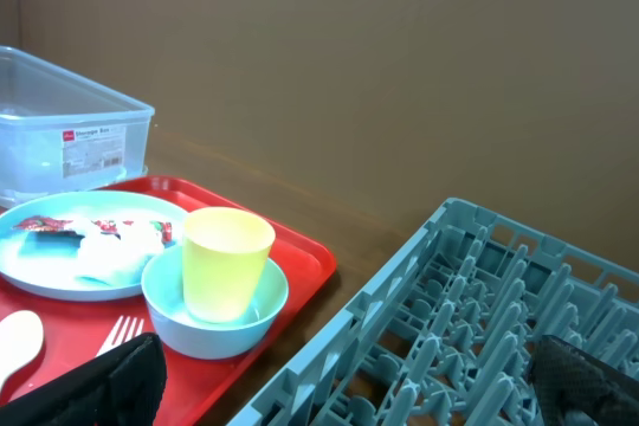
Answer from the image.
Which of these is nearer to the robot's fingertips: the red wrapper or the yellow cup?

the yellow cup

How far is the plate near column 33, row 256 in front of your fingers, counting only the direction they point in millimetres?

228 mm

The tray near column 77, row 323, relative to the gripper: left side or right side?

left

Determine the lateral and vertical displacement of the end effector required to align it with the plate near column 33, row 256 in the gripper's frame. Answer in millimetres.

left 293 mm and down 112 mm

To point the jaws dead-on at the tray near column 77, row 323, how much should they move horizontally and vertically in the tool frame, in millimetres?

left 215 mm and down 134 mm

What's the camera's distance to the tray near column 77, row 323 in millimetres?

300 mm

